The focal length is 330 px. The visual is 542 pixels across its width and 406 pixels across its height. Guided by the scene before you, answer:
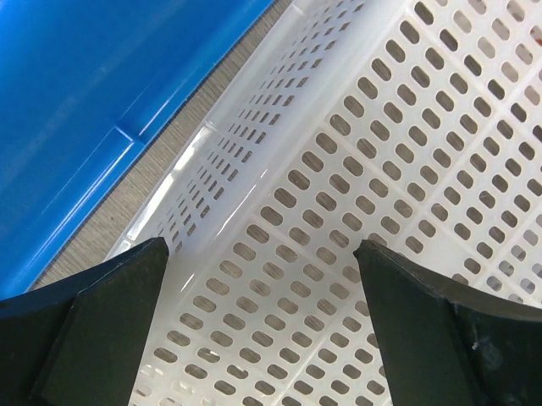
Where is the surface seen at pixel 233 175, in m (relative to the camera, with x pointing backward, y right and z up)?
(-0.137, -0.014, 0.013)

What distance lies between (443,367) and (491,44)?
0.125m

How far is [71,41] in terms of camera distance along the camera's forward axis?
0.658ft

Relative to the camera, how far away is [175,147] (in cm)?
22.2

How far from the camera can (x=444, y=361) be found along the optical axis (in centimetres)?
7.8

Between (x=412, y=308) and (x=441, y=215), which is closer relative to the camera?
(x=412, y=308)

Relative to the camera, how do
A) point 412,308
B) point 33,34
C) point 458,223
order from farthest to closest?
point 33,34
point 458,223
point 412,308

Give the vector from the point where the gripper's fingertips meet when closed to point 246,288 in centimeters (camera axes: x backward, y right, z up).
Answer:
(1.9, -0.6, -1.4)

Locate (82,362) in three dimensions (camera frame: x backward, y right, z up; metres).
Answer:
(-0.083, -0.046, -0.039)

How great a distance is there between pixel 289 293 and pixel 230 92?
14.0 cm

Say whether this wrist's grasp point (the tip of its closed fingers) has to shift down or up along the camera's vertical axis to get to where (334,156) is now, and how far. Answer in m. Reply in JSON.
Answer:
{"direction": "up", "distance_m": 0.037}

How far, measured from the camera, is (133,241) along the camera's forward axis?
0.223m

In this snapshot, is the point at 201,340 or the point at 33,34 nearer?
the point at 201,340

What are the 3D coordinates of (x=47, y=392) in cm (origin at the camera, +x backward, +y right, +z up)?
(-7.2, -4.8, -4.1)

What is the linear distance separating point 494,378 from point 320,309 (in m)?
0.079

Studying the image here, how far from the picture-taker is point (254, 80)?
20.7cm

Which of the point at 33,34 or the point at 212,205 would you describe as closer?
the point at 212,205

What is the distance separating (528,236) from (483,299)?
10.2cm

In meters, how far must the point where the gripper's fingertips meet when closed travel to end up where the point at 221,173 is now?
0.037

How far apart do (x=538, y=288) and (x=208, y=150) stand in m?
0.183

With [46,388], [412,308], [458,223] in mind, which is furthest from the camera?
[458,223]

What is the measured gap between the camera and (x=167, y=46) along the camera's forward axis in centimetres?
20.9

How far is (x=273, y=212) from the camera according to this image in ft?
0.413

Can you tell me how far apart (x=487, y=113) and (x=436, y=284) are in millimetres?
87

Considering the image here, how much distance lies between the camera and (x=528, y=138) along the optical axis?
0.142 metres

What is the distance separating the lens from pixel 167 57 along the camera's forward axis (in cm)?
21.0

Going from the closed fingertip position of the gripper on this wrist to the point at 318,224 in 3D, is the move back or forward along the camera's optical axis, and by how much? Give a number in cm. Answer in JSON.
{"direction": "back", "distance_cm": 1.8}
